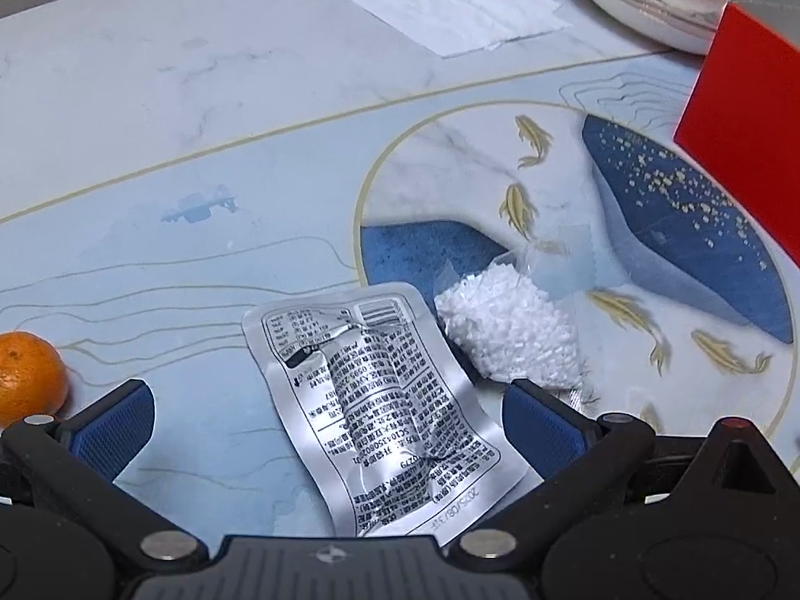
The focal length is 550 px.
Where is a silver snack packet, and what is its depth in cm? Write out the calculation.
Location: (381, 414)
Edge pixels: (297, 451), (462, 371)
Size in the image = √((462 − 297)² + (451 − 371)²) = 183 px
Real size ≈ 6.0 cm
Distance from the camera = focal length × real size ÷ size in the image = 550 × 6.0 ÷ 183 = 18.0 cm
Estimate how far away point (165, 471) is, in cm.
17.1
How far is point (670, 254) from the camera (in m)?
0.24
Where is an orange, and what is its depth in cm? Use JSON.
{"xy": [18, 378], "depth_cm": 16.0}
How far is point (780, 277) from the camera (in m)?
0.23
